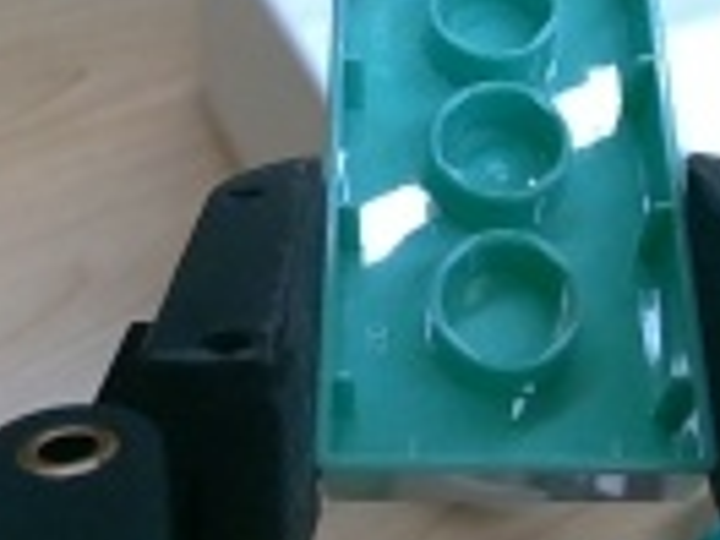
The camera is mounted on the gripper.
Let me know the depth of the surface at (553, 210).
Maybe 3.9 inches.
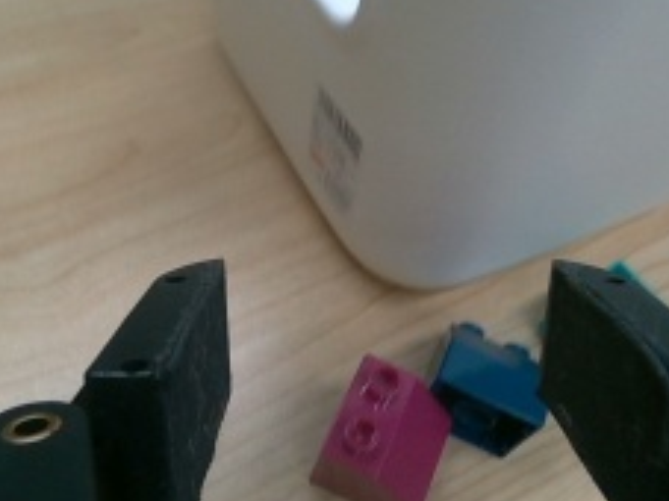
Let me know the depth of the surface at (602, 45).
Maybe 5.0 inches.
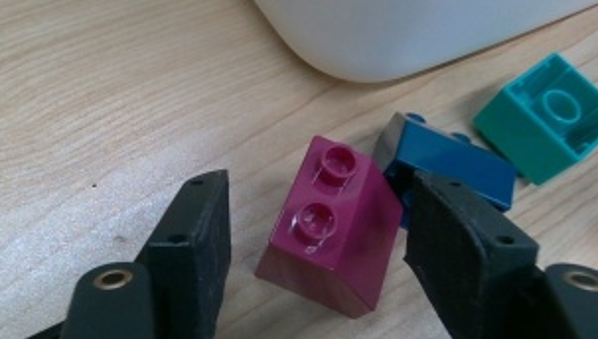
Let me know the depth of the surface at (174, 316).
Maybe 2.7 inches.
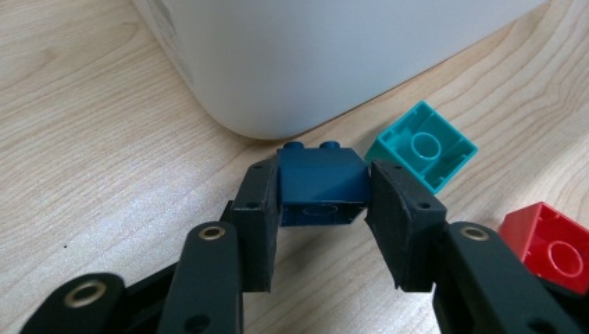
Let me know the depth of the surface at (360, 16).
Maybe 3.2 inches.
